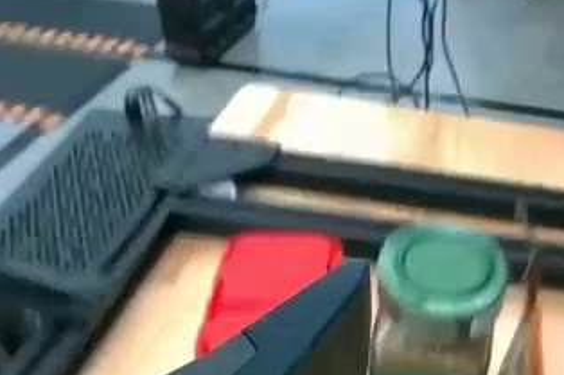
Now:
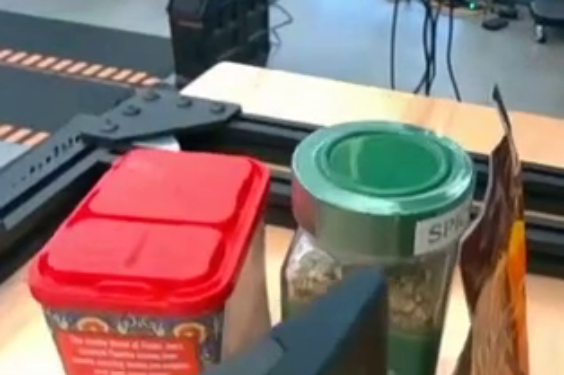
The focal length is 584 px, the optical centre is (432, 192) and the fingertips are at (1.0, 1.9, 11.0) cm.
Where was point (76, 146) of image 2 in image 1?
[148, 195]
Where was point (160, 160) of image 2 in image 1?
[259, 241]
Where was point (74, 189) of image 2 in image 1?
[155, 240]
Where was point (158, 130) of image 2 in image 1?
[217, 175]
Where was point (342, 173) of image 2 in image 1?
[414, 277]
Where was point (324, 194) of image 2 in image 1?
[402, 294]
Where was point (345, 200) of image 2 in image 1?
[422, 303]
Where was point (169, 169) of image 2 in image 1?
[272, 258]
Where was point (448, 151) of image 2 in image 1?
[490, 257]
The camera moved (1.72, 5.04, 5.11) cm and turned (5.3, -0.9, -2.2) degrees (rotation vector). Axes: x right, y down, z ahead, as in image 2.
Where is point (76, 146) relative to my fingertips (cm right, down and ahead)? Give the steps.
Same point in image 1: (148, 195)
Lens distortion: small
With the camera's turn undone = (148, 195) rotated by (-5.3, 0.9, 2.2) degrees = (157, 238)
Disparity in y = 238 − 146 = 92 px
Pixels from centre = 238 − 192 = 46 px
Depth = (focal length × move down − pixels from centre × move ahead) / disparity = (584 × 5.04 − 46 × 5.11) / 92 = (2943.36 − 235.06) / 92 = 2708.3 / 92 = 29.4 cm
Right of the camera ≈ -18.2 cm
Down from the camera ≈ -2.3 cm
Offset = (right, down, depth) − fingertips = (-18.2, -2.3, 29.4) − (1.0, 1.9, 11.0) = (-19.2, -4.2, 18.4) cm
Between the fingers? no
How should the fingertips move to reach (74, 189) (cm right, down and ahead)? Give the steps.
Same point in image 1: (155, 240)
Lens distortion: small
With the camera's turn undone = (155, 240) rotated by (-5.3, 0.9, 2.2) degrees = (160, 284)
Disparity in y = 284 − 189 = 95 px
Pixels from centre = 284 − 192 = 92 px
Depth = (focal length × move down − pixels from centre × move ahead) / disparity = (584 × 5.04 − 92 × 5.11) / 95 = (2943.36 − 470.12) / 95 = 2473.24 / 95 = 26.0 cm
Right of the camera ≈ -16.1 cm
Down from the camera ≈ -0.1 cm
Offset = (right, down, depth) − fingertips = (-16.1, -0.1, 26.0) − (1.0, 1.9, 11.0) = (-17.1, -2.0, 15.0) cm
Between the fingers? no
